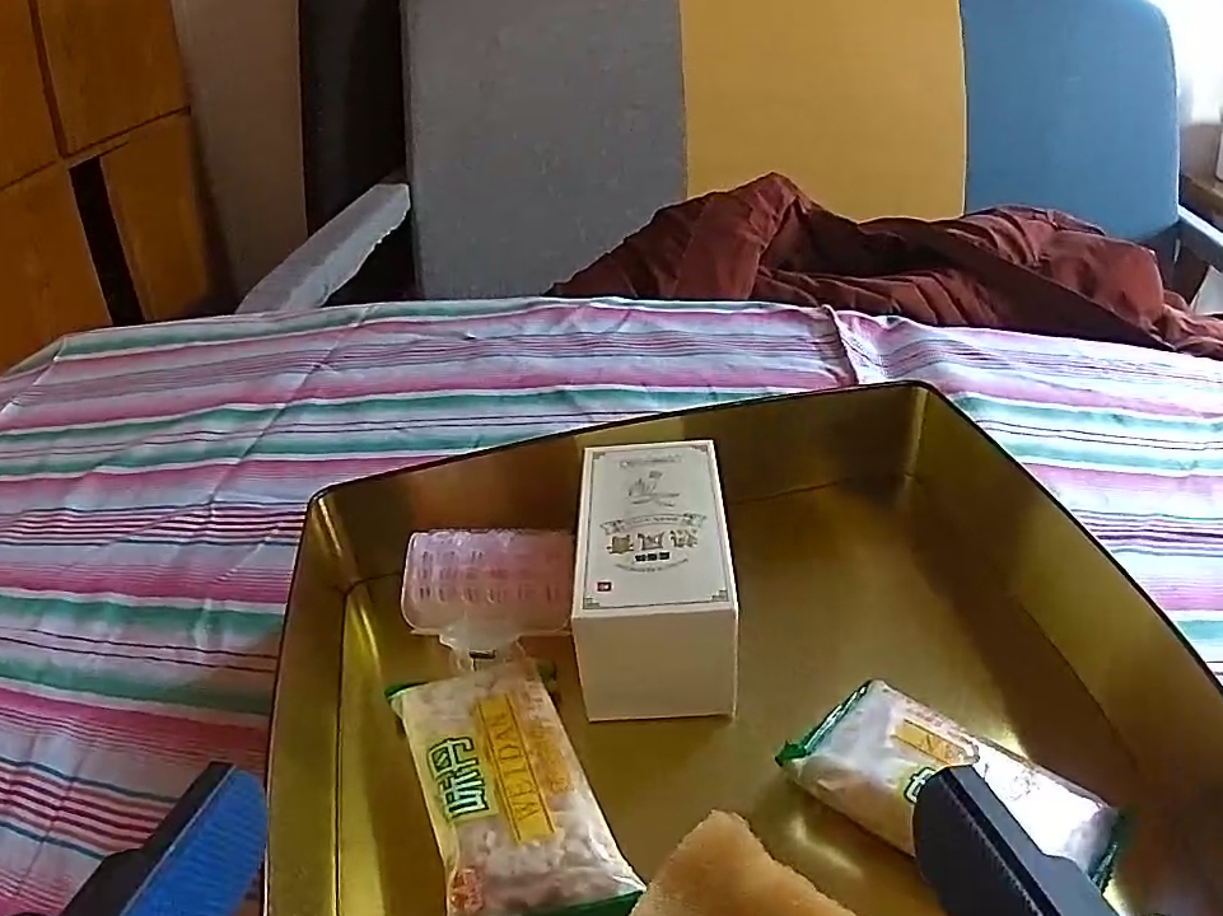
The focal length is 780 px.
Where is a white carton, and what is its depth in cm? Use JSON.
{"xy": [653, 574], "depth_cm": 25.1}
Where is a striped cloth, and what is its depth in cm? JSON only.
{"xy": [3, 638], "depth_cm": 32.8}
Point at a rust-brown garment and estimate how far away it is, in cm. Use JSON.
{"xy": [759, 242], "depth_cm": 63.1}
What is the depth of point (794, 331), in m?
0.500
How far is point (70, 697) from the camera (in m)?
0.296
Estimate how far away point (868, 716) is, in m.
0.235
